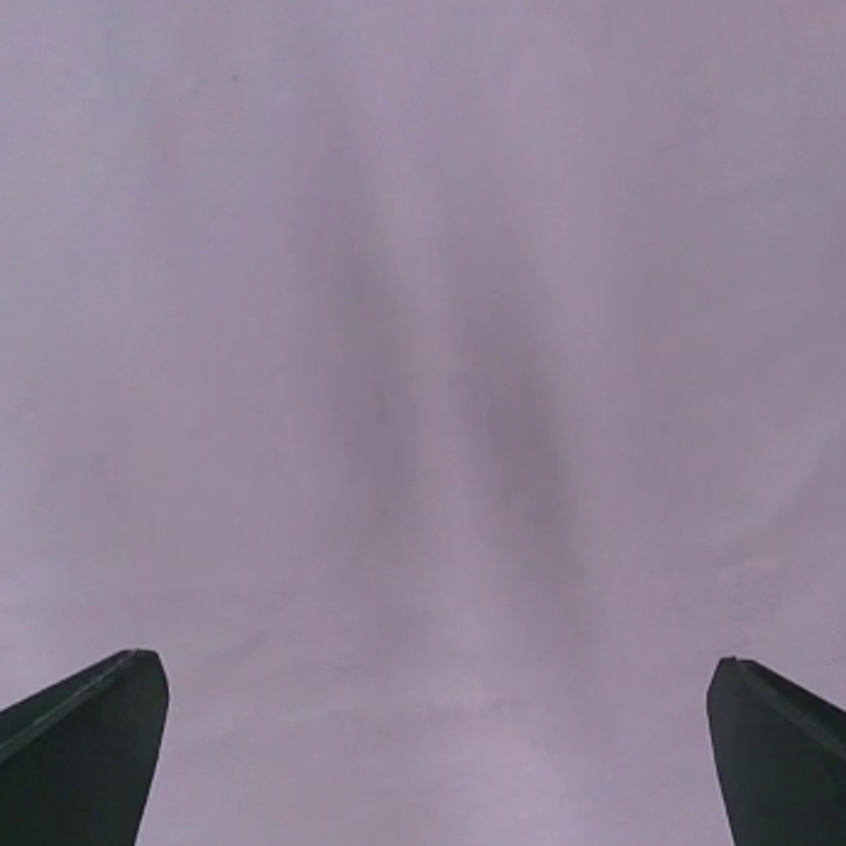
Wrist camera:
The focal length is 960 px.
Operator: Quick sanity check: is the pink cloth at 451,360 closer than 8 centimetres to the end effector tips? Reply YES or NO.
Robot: NO
